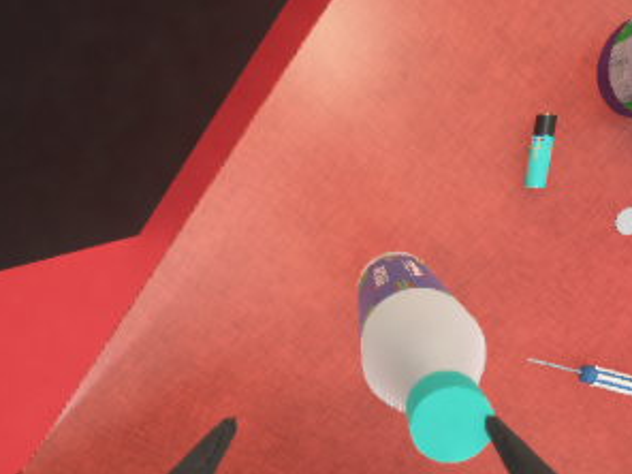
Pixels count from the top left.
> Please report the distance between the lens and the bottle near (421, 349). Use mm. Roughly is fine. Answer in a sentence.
It's roughly 163 mm from the lens.
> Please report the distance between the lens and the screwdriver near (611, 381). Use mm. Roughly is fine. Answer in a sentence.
It's roughly 300 mm from the lens.
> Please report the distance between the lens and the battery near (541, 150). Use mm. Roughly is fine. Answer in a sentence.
It's roughly 287 mm from the lens.
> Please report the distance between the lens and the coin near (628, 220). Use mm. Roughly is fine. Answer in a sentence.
It's roughly 298 mm from the lens.
